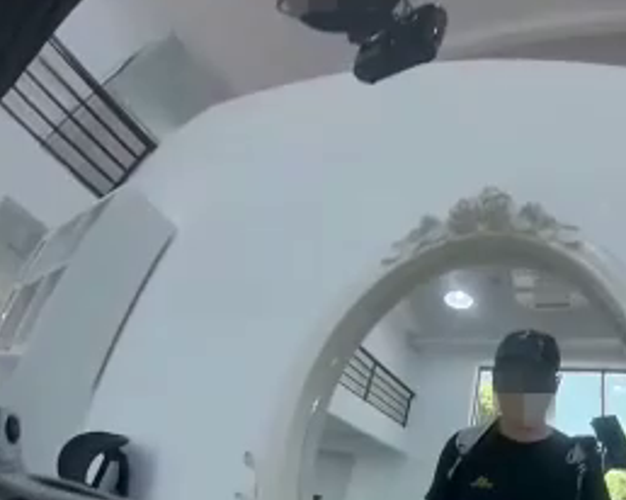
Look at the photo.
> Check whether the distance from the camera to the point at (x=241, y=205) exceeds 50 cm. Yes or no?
Yes
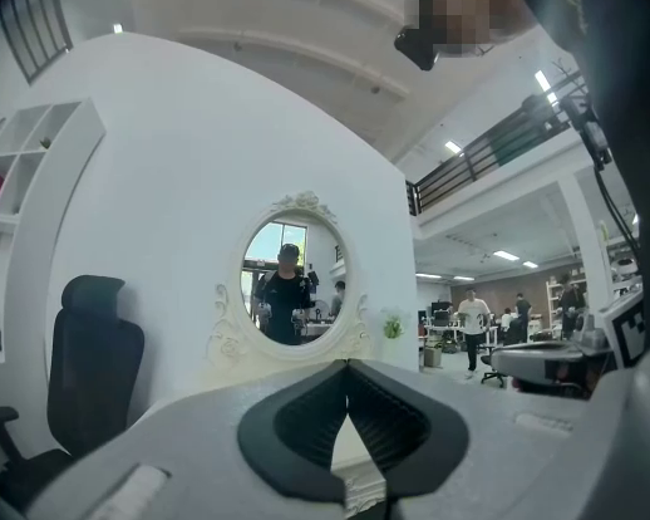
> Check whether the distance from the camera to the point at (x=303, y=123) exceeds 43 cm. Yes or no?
Yes
